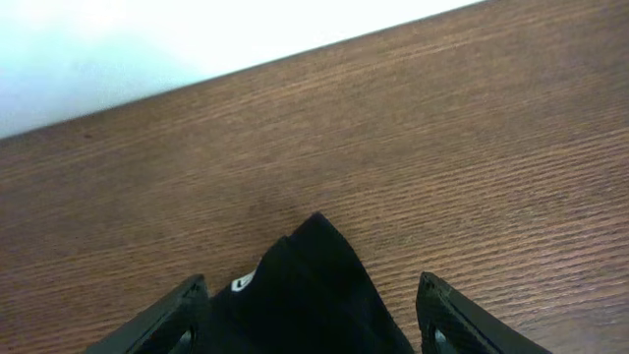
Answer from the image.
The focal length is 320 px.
Input: The small white label @ 239,284: left or right of the hand? Tell me briefly.
Output: Left, as far as I can tell.
